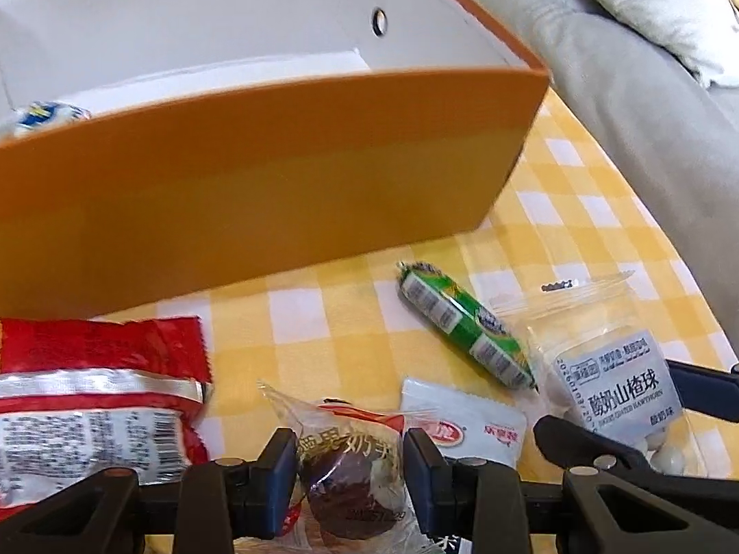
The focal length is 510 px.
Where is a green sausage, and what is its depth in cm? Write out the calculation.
Pixel: (464, 332)
Edge pixels: (452, 344), (484, 308)
Apparent size = sqrt((484 - 452)^2 + (344 - 308)^2) = 48 px
Physical size: about 2.5 cm
Distance = focal length * physical size / apparent size = 510 * 2.5 / 48 = 26.6 cm
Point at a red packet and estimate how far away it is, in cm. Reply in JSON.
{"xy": [66, 404], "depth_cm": 16.6}
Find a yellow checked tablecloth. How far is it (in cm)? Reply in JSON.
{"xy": [327, 308], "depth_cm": 26.0}
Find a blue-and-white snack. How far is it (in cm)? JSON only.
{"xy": [42, 114], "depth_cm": 22.1}
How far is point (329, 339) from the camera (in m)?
0.251
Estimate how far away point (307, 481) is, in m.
0.134
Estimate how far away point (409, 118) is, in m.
0.205
